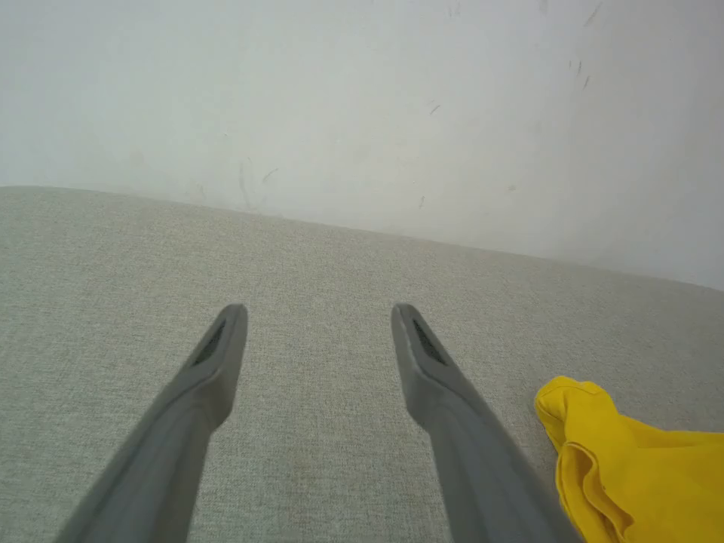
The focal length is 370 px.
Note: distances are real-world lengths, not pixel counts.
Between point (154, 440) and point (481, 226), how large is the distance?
0.587m

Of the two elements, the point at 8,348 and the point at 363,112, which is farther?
the point at 363,112

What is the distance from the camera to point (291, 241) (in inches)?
14.22

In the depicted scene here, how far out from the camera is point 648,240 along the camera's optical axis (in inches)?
25.53

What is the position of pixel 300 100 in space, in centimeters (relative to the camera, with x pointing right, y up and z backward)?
(-7.6, 21.3, -45.4)

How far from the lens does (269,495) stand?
0.174 meters

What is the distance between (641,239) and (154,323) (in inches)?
28.78

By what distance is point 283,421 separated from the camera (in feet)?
0.667

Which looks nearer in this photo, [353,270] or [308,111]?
[353,270]

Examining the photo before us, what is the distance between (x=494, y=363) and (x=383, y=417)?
98 mm

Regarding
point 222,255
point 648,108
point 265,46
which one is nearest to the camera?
point 222,255

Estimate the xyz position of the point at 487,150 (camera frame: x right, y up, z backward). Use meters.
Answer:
(0.171, 0.166, -0.519)

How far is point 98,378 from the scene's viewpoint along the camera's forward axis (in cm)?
19.7

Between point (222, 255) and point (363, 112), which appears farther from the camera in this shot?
point (363, 112)

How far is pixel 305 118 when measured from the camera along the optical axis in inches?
18.39

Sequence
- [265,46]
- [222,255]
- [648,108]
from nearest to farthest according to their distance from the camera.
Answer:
1. [222,255]
2. [265,46]
3. [648,108]

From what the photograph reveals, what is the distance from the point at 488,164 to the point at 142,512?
0.555 m

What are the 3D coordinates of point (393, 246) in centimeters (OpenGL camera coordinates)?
(3.1, 2.6, -38.8)

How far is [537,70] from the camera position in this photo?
0.461m

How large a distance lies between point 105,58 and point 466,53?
1.391ft

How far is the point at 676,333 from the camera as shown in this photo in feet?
1.170

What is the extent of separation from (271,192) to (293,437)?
1.298ft

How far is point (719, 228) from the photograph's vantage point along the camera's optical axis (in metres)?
0.647
